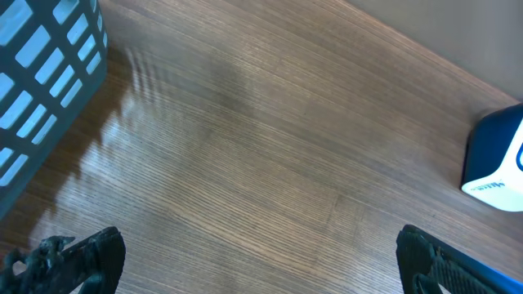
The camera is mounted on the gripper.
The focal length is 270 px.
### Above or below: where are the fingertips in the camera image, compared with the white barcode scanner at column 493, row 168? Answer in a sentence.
In the camera image, the fingertips are below the white barcode scanner at column 493, row 168.

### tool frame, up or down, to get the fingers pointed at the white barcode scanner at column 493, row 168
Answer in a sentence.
In the gripper's own frame, the vertical direction toward the white barcode scanner at column 493, row 168 is down.

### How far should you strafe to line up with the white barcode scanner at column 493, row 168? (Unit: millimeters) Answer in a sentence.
Centering the tool tip on the white barcode scanner at column 493, row 168 calls for a sideways translation of 275 mm right.

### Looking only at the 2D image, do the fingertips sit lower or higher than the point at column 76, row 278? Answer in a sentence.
The fingertips are higher in the 2D image.

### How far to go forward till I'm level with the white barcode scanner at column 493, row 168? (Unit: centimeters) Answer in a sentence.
The fingertips would come level with the white barcode scanner at column 493, row 168 after a forward move of 20.0 cm.

